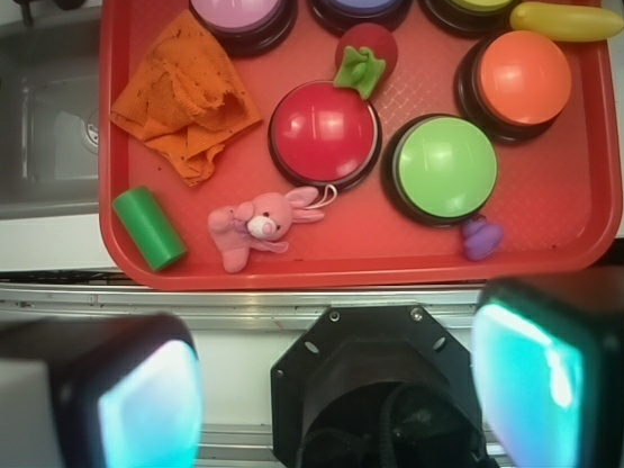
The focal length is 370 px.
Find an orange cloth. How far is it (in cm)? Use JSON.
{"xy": [181, 97], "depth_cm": 23.9}
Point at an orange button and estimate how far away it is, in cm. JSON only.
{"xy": [523, 80], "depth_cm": 26.5}
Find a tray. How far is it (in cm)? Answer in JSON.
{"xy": [585, 153], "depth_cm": 29.7}
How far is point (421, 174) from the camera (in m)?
0.264
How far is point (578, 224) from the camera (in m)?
0.293
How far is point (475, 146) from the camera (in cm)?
26.6
